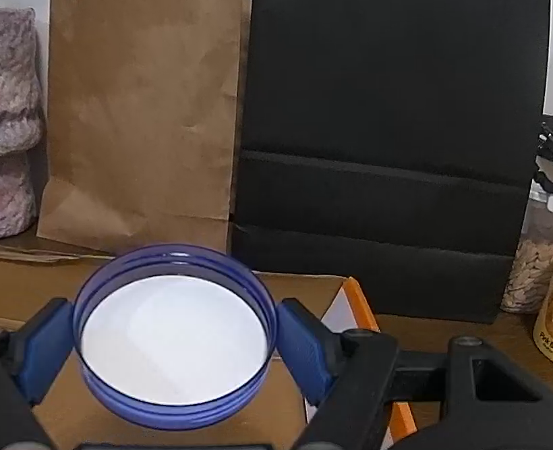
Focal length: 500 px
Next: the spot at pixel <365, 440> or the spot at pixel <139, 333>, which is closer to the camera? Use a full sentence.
The spot at pixel <365, 440> and the spot at pixel <139, 333> differ in depth, and the closer of them is the spot at pixel <365, 440>.

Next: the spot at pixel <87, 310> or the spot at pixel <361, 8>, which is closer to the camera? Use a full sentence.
The spot at pixel <87, 310> and the spot at pixel <361, 8> differ in depth, and the closer of them is the spot at pixel <87, 310>.

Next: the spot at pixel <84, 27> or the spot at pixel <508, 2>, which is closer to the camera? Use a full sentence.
The spot at pixel <84, 27> and the spot at pixel <508, 2> differ in depth, and the closer of them is the spot at pixel <508, 2>.

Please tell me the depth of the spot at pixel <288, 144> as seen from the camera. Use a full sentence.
The range from the camera to the spot at pixel <288, 144> is 404 mm.

